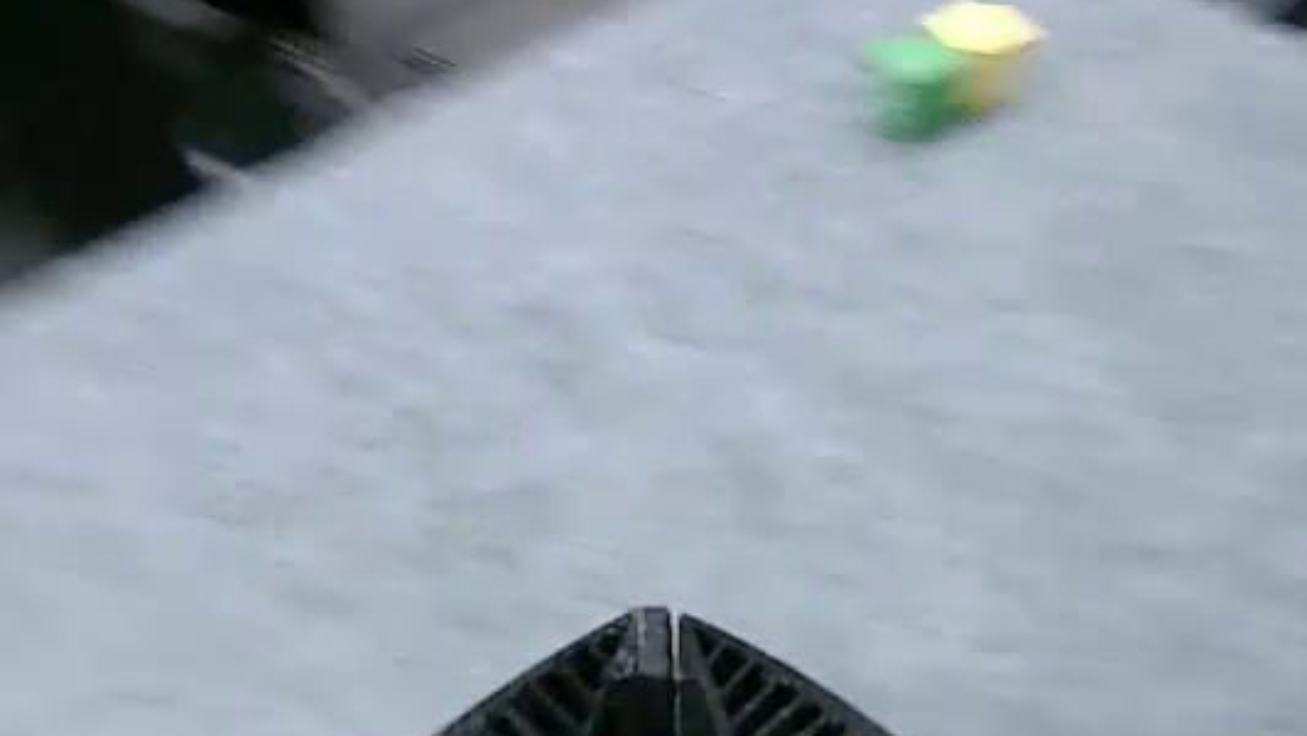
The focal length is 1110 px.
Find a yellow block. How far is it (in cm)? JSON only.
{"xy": [986, 33], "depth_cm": 40.8}
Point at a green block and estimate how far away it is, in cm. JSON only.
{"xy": [918, 69], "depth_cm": 40.1}
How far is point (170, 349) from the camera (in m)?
0.39
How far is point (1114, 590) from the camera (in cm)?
30.5
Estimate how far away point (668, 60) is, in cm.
43.5
